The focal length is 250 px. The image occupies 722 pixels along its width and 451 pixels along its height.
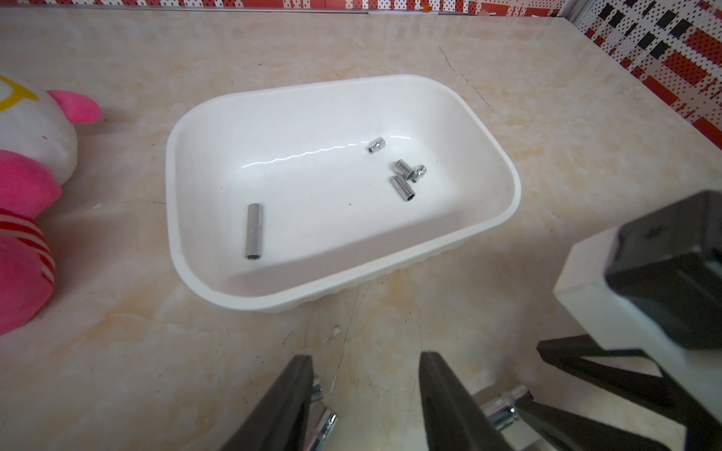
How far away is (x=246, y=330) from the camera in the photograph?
18.2 cm

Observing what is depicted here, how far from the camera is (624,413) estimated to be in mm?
190

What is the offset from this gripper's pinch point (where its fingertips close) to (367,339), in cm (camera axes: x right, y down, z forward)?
(0.2, 3.2, 9.5)

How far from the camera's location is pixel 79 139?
9.42 inches

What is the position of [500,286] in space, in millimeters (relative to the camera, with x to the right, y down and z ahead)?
(122, 54, 227)

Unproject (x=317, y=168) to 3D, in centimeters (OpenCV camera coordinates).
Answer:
(-4.8, -5.0, 25.6)

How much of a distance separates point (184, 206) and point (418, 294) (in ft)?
0.59

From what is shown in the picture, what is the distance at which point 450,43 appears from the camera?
0.44 metres

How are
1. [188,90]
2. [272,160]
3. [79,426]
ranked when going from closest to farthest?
[79,426] < [272,160] < [188,90]

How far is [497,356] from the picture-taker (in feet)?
0.65

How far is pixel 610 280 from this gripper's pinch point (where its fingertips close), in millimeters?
91

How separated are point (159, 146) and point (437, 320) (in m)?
0.30

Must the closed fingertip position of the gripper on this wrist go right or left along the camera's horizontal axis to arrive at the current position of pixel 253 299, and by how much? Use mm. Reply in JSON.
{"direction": "left", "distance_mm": 57}

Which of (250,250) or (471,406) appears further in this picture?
(250,250)

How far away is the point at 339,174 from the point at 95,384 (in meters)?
0.22

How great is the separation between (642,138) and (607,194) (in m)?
0.16

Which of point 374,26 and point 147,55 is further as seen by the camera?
point 374,26

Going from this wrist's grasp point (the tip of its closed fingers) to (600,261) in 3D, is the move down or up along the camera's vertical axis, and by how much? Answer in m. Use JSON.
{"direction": "up", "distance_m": 0.036}

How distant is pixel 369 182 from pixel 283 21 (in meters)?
0.32

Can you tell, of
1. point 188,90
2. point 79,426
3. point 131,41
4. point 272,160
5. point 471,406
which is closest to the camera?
point 471,406

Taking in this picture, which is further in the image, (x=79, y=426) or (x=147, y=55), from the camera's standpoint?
(x=147, y=55)

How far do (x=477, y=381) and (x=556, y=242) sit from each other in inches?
6.43

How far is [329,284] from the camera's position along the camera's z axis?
0.14m

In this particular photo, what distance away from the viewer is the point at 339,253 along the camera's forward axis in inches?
8.59

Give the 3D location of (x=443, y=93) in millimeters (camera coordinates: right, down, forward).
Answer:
(77, -118, 248)

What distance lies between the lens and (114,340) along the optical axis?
168mm

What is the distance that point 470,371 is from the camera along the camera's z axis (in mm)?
190
